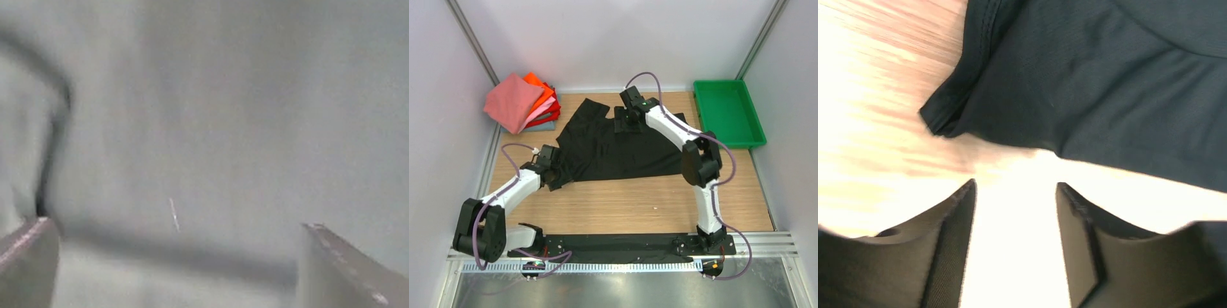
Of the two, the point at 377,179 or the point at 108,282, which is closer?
the point at 377,179

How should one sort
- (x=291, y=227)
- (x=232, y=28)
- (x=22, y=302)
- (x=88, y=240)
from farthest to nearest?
(x=88, y=240) > (x=291, y=227) > (x=232, y=28) > (x=22, y=302)

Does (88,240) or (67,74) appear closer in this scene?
(67,74)

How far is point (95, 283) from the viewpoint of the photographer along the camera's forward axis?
254 millimetres

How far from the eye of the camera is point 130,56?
0.214 m

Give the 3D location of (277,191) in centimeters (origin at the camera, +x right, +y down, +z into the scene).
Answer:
(2.8, 1.4, 22.1)

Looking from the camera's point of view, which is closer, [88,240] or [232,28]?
[232,28]

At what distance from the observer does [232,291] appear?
0.793 feet

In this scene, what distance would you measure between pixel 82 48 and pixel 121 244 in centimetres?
8.4

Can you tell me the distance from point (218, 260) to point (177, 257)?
18 mm

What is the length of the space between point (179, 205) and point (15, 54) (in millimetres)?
88

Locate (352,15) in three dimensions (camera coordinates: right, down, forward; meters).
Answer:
(0.049, -0.046, 0.194)

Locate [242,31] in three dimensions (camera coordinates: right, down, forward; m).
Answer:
(0.013, -0.043, 0.202)

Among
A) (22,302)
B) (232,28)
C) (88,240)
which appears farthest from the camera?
(88,240)

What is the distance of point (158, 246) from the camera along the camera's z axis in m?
0.241

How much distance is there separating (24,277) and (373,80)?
0.136 m

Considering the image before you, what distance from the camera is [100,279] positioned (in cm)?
25.3

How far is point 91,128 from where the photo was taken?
0.746 feet

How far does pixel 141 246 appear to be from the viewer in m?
0.243

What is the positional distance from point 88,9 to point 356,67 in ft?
0.323

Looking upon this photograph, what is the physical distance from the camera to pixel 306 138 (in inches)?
8.33

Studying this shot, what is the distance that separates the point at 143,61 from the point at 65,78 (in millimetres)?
33

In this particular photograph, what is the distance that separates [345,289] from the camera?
10.7 centimetres
